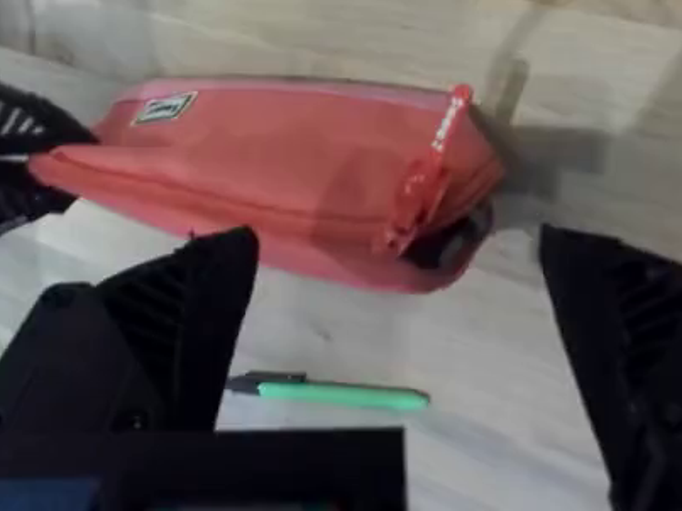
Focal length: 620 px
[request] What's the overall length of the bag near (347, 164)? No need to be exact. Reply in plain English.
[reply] I'd say 22 centimetres.
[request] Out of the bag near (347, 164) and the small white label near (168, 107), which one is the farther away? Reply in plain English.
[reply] The small white label is more distant.
